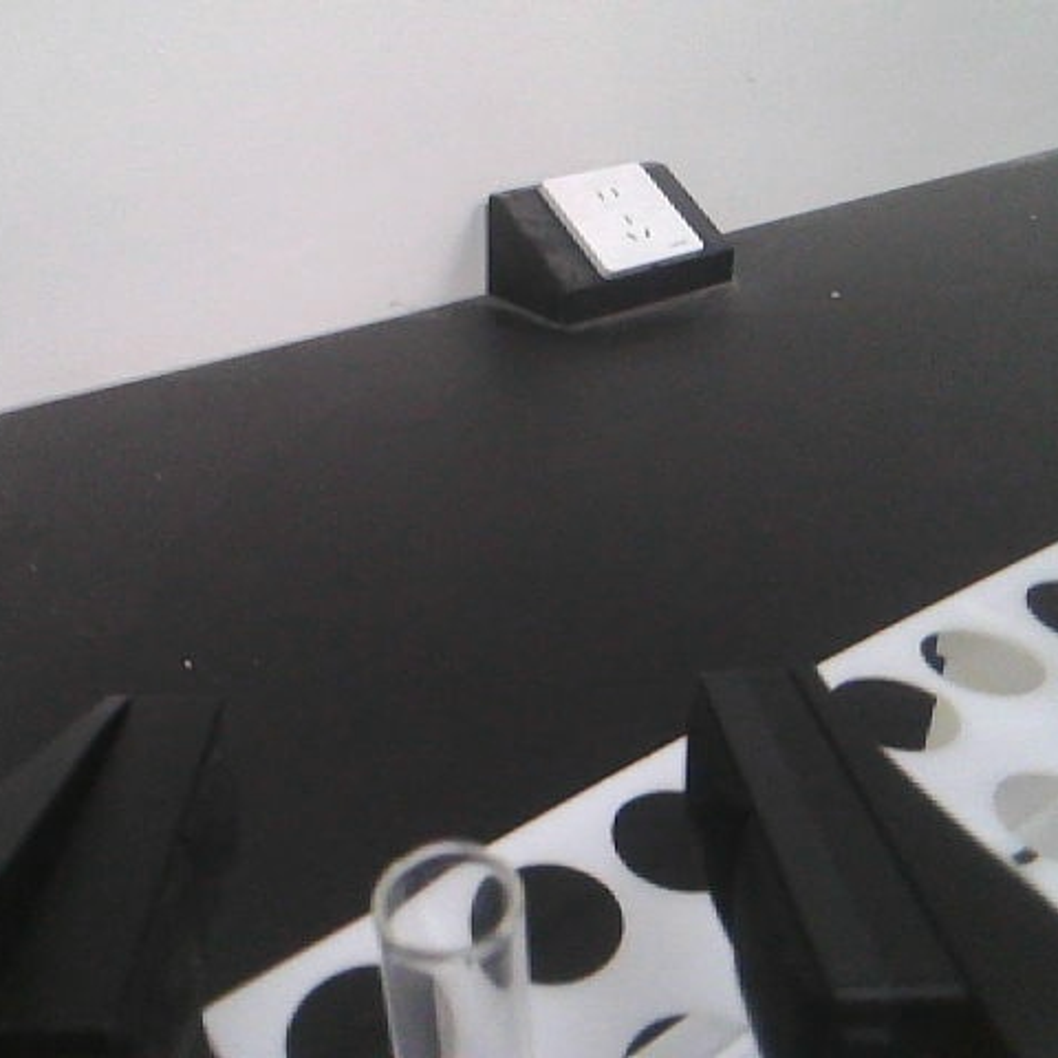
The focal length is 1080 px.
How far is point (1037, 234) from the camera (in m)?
0.823
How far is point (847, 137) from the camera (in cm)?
90.7
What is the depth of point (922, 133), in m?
0.958
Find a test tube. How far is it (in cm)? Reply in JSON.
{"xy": [446, 904], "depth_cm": 11.8}
